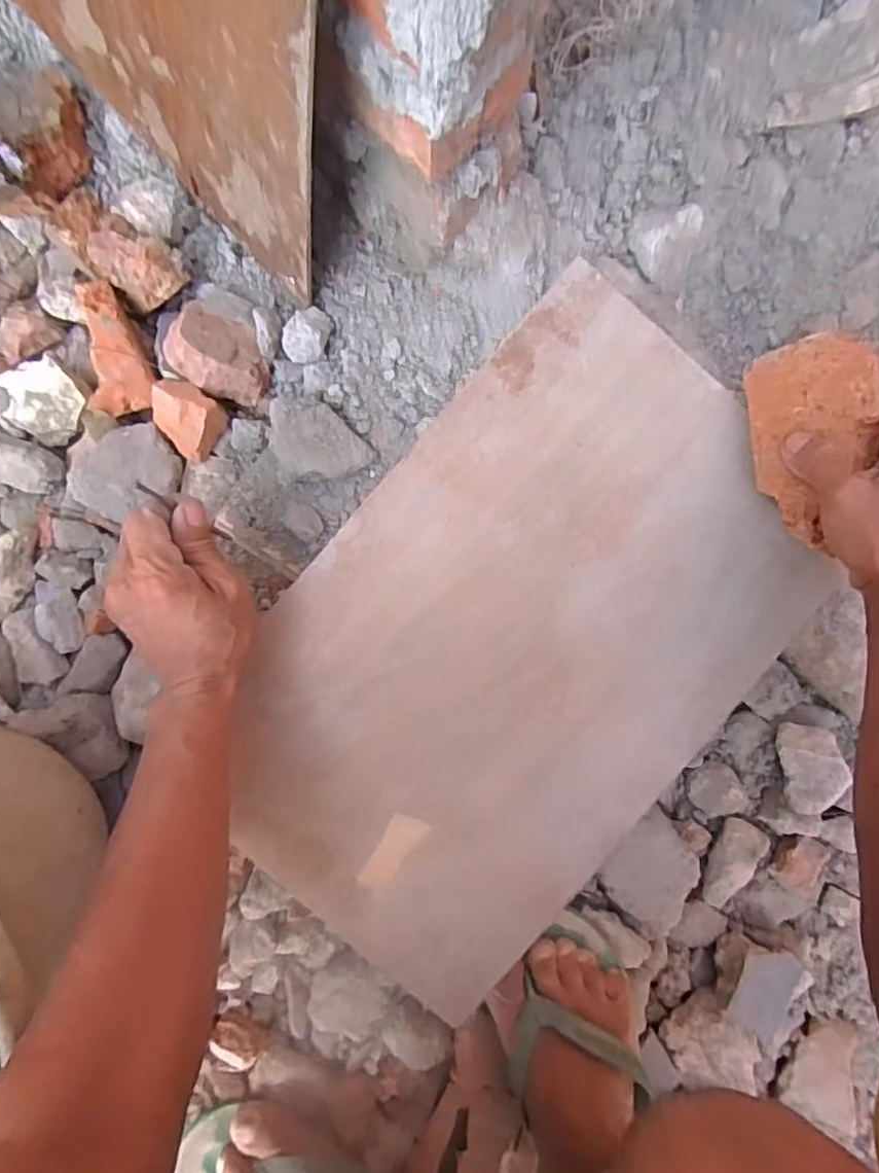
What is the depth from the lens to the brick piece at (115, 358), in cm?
46.1
